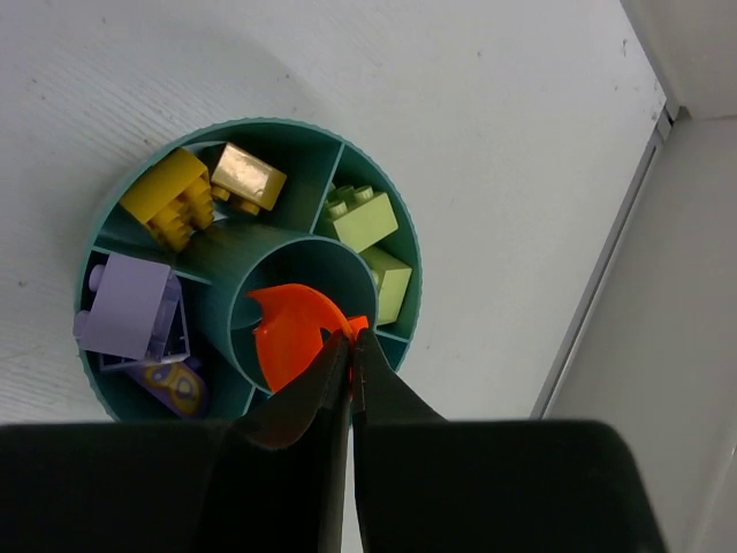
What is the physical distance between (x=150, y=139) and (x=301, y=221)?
10.5 cm

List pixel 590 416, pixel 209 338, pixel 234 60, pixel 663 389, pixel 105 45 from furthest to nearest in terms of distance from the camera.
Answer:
pixel 590 416
pixel 663 389
pixel 234 60
pixel 105 45
pixel 209 338

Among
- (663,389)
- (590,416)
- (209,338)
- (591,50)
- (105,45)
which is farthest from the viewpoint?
(590,416)

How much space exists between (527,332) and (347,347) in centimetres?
36.0

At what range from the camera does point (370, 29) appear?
0.968 feet

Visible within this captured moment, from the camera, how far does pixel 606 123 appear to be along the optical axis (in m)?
0.461

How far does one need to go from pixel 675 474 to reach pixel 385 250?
16.02 inches

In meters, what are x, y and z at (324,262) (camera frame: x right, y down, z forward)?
(-0.020, -0.008, 0.195)

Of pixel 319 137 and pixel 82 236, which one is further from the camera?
pixel 82 236

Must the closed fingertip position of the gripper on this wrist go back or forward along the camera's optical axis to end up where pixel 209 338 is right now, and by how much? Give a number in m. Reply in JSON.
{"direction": "forward", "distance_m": 0.027}

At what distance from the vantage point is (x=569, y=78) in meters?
0.416

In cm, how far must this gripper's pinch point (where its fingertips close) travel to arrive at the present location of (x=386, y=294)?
7.7

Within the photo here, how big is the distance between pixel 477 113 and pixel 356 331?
27.8 cm

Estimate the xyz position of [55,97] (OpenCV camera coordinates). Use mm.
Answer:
(-148, -85, 211)

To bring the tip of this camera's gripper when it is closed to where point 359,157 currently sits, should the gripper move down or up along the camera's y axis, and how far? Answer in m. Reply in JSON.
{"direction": "up", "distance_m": 0.072}

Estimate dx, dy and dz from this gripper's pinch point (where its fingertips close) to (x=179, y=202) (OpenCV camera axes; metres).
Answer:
(-0.068, -0.049, 0.024)

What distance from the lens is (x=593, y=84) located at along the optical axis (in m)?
0.439

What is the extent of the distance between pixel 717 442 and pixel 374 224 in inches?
16.96

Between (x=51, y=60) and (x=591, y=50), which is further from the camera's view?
(x=591, y=50)

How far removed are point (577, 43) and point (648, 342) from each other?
0.325 meters

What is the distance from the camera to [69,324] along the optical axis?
0.229 meters

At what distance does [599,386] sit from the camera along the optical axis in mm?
518

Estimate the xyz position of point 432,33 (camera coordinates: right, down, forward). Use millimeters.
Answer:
(44, -176, 323)

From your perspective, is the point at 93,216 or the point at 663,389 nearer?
the point at 93,216

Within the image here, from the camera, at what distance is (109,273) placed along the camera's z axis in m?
0.145

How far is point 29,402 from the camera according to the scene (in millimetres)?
225

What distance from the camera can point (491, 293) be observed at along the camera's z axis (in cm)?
40.4
